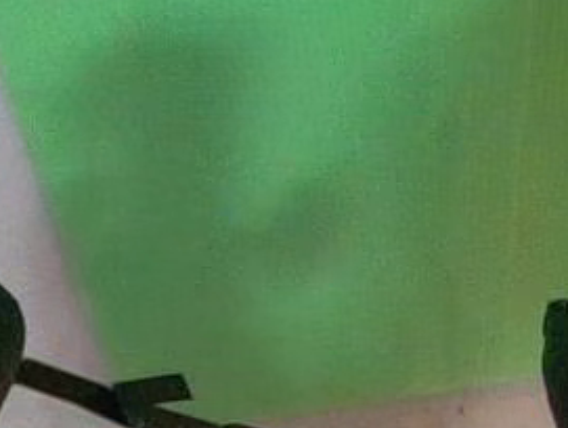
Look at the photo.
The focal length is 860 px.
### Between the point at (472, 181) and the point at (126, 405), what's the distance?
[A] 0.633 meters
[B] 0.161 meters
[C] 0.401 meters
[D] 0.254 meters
[B]

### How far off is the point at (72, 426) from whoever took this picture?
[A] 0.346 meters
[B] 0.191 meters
[A]

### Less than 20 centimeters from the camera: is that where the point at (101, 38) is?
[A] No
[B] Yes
[A]

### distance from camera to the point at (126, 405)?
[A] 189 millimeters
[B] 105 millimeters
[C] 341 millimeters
[C]

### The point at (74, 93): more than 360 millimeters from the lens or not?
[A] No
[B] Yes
[A]

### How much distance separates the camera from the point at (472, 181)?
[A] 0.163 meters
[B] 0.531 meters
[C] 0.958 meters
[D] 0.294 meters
[D]

